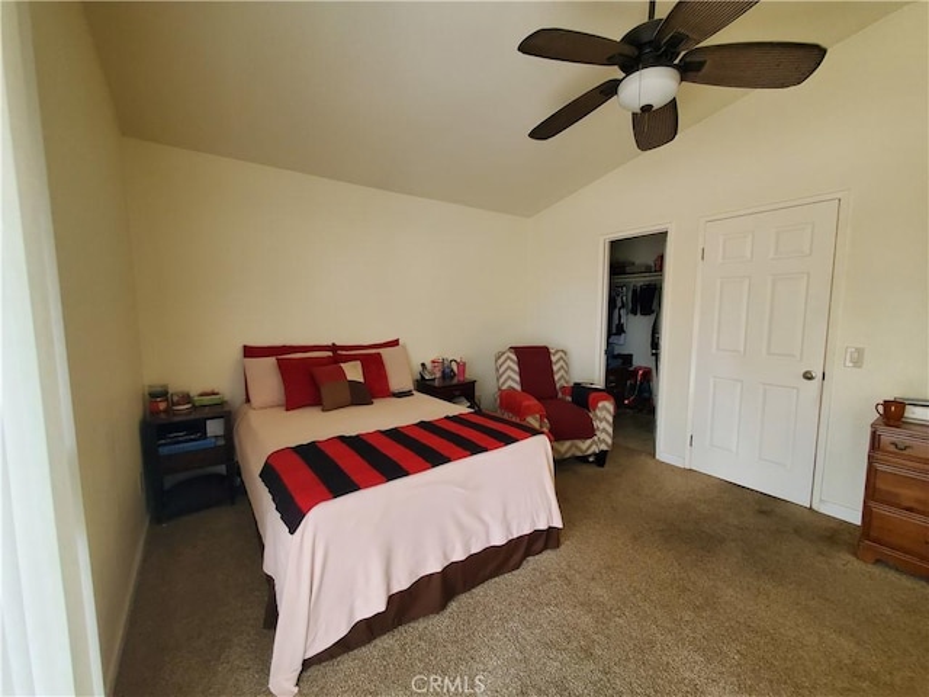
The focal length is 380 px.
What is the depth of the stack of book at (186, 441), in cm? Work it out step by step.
Opposite edges: (157, 446), (223, 436)
Real size ≈ 43.1 cm
Size in the image = sqrt((223 - 157)^2 + (446 - 436)^2) = 67 px
Depth = focal length * real size / size in the image = 380 * 43.1 / 67 = 244.4 cm
